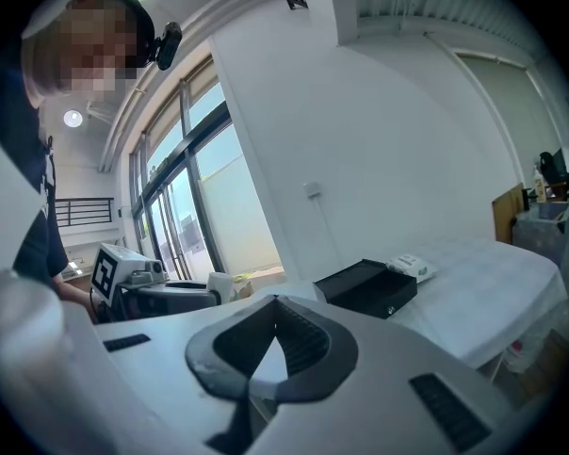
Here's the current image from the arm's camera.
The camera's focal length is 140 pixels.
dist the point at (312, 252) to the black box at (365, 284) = 0.53 metres
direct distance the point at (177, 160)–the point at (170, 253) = 1.50 metres
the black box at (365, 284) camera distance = 0.41 metres
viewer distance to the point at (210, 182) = 1.60 metres
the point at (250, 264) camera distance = 1.48 metres
